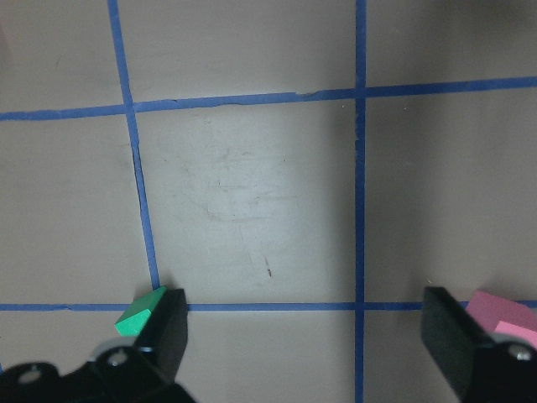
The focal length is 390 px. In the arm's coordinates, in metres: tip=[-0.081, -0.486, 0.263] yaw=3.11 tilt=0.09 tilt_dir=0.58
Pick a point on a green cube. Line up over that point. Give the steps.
Green cube: pixel (131, 322)
Spot straight below the gripper: (309, 173)
Gap right in the picture ≈ -0.190 m
Gap up in the picture ≈ -0.155 m
Picture right, in the arm's axes = (cos(yaw), sin(yaw)) = (cos(3.11), sin(3.11)) = (-1.000, 0.032)
Picture up, in the arm's axes = (-sin(yaw), cos(yaw)) = (-0.032, -1.000)
Move = gap right × picture right + gap up × picture up = -0.190 × (-1.000, 0.032) + (-0.155) × (-0.032, -1.000) = (0.195, 0.149) m
New position = tip + move = (-0.081, -0.486) + (0.195, 0.149) = (0.114, -0.337) m
Distance to move = √(0.195² + 0.149²) = 0.245 m
Lined up before moving (within 0.02 m)? 0.245 ≥ 0.02, so no
